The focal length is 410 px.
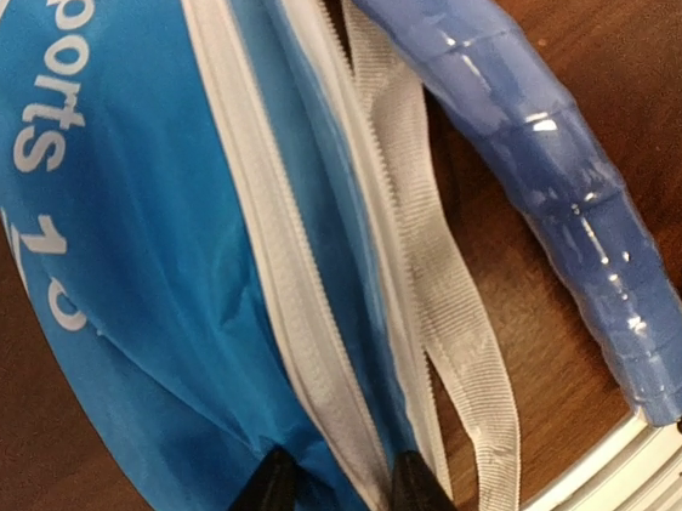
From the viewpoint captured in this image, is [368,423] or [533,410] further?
[533,410]

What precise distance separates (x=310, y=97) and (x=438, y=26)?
32 millimetres

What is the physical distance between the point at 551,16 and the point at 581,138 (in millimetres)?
51

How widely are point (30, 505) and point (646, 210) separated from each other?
10.81 inches

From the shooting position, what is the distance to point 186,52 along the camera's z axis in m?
0.09

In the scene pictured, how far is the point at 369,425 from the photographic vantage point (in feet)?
0.28

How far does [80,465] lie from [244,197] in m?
0.13

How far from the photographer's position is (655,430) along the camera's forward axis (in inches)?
4.56

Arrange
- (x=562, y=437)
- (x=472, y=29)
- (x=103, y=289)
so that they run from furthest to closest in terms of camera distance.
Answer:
(x=562, y=437) > (x=103, y=289) > (x=472, y=29)

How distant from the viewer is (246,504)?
0.217ft

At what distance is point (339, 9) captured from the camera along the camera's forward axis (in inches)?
3.78

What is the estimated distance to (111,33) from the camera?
9.0 centimetres

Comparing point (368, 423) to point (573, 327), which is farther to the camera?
point (573, 327)

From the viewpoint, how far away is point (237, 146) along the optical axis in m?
0.09

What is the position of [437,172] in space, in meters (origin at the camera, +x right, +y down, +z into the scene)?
(0.026, -0.022, 0.105)

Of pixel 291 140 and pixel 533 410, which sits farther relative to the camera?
pixel 533 410

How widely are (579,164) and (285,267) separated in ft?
0.22

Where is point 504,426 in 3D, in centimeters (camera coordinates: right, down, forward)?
(5.0, 5.3, 11.2)

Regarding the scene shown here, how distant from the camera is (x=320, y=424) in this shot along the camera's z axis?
8.4cm

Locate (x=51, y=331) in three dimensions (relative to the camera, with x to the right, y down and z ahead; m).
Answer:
(-0.081, 0.021, 0.094)

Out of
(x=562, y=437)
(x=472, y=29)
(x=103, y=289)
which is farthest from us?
(x=562, y=437)

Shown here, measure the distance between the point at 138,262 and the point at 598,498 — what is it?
0.599 feet

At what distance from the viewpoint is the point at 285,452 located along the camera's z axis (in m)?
0.09
